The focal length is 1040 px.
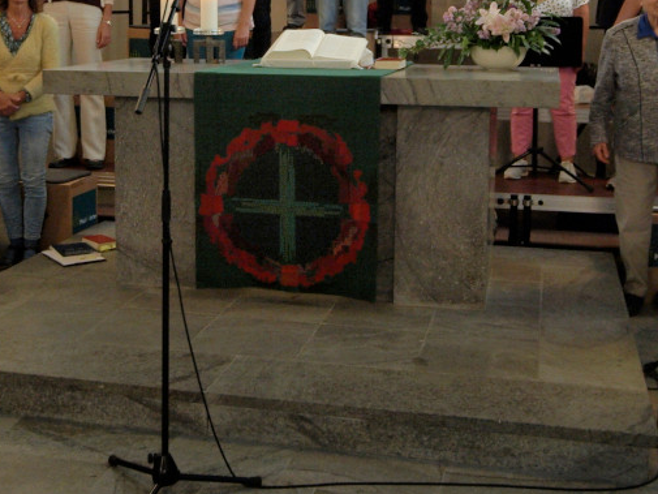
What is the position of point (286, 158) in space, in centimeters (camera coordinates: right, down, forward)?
(-18, -36, 423)

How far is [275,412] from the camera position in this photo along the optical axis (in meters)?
3.48

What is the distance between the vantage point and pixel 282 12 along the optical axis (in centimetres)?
955

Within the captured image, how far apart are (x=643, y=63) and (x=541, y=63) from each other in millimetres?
1305

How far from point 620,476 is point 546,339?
82 cm

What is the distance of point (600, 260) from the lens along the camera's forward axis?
207 inches

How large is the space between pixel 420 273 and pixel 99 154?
146 inches

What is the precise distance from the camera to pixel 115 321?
4235 millimetres

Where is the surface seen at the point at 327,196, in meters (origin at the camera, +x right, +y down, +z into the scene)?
(-0.01, -0.21, 4.24)

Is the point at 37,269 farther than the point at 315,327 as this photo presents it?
Yes

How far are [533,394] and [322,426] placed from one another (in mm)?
705

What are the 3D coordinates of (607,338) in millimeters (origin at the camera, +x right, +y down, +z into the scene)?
(1069, 345, 4063)

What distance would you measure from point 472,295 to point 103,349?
1.50 meters

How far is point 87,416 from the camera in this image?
3.68 m

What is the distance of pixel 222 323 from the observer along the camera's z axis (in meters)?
4.17

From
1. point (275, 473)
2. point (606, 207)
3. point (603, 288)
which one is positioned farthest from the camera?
point (606, 207)

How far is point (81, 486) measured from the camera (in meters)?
3.22

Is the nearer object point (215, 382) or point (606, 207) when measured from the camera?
point (215, 382)

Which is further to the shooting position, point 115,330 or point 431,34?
point 431,34

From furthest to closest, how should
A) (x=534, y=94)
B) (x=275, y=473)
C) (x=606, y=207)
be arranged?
(x=606, y=207) → (x=534, y=94) → (x=275, y=473)

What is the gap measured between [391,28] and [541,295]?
4067 millimetres

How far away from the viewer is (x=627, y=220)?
16.6 ft

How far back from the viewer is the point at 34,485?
10.6 feet
